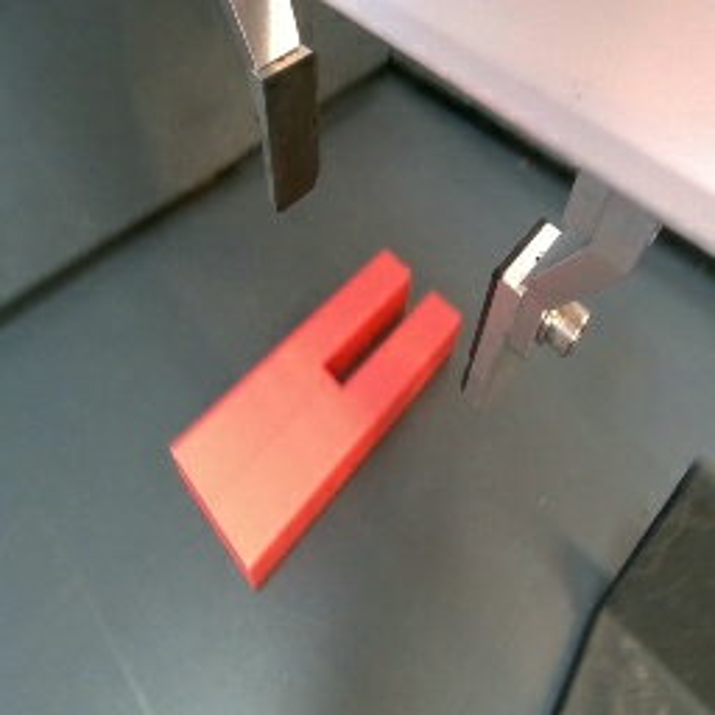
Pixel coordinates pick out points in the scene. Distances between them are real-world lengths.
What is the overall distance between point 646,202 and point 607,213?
20mm

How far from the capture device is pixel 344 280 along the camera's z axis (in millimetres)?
193

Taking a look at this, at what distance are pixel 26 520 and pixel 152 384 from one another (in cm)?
5.0

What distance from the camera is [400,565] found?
5.37 inches

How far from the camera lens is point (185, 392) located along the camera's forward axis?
6.38 inches

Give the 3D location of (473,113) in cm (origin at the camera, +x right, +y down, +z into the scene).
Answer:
(7.3, -10.9, 25.5)

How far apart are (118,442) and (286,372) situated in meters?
0.06

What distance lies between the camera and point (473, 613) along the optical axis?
13.1 cm

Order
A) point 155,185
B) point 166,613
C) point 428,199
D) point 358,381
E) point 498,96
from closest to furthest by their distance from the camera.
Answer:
point 498,96
point 166,613
point 358,381
point 155,185
point 428,199

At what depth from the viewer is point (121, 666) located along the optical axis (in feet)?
0.39

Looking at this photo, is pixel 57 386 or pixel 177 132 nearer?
pixel 57 386

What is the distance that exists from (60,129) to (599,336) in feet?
0.76

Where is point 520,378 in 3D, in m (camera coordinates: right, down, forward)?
(0.068, 0.005, 0.173)

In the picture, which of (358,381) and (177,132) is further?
(177,132)

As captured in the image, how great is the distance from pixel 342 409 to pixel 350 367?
28 mm

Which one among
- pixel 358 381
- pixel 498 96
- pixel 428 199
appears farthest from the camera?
pixel 428 199

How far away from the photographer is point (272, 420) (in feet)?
0.46

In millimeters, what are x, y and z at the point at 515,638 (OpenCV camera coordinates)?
(49, 62, 128)

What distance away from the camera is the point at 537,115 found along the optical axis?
7.0 centimetres

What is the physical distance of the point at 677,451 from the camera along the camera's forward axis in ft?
0.53

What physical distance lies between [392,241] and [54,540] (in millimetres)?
157

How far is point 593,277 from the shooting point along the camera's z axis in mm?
89
